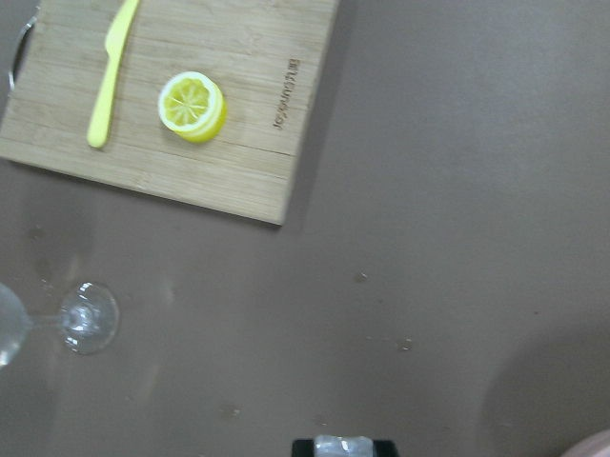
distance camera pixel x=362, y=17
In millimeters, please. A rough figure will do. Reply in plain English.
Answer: 428 millimeters or so.
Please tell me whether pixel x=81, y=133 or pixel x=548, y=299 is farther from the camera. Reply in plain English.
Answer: Looks like pixel x=81, y=133.
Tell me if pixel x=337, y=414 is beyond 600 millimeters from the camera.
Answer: No
